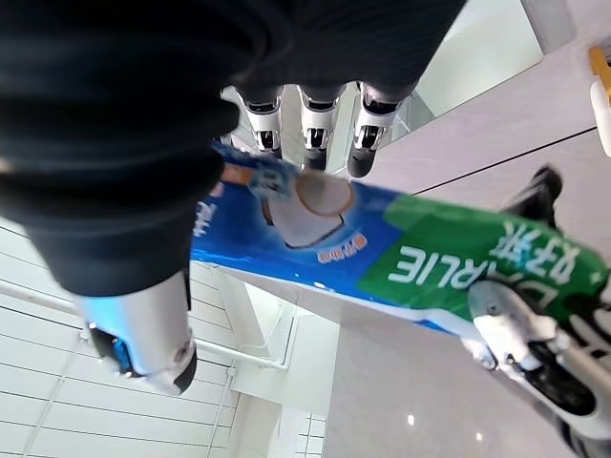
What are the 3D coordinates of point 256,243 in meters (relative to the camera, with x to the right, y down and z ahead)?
(-0.015, 0.000, 0.133)

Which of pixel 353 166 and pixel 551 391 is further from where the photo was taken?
pixel 353 166

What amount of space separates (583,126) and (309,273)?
2.524ft

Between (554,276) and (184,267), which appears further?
(554,276)

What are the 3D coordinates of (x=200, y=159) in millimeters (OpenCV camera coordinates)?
(-19, -18, 65)

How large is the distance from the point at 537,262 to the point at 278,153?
5.47 inches

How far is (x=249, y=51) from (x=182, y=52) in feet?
0.062

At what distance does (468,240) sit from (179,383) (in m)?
0.135

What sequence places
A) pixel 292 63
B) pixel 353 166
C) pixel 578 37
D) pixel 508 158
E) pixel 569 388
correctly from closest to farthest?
pixel 292 63
pixel 569 388
pixel 353 166
pixel 578 37
pixel 508 158

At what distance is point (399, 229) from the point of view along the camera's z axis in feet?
0.435

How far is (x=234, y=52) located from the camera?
6.3 cm

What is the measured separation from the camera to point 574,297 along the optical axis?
135mm

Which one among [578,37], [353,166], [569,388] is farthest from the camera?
[578,37]

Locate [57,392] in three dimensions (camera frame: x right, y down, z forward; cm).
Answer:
(-135.0, 86.1, 174.7)

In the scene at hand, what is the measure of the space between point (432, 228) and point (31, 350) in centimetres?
224.7

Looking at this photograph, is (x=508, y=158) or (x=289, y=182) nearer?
(x=289, y=182)

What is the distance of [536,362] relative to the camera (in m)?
0.127

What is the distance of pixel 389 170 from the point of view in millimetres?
827

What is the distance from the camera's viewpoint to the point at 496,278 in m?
0.136

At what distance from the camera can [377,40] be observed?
0.078 meters

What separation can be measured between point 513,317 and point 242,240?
0.119 meters

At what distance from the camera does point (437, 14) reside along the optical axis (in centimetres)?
7.5

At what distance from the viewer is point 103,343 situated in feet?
0.312
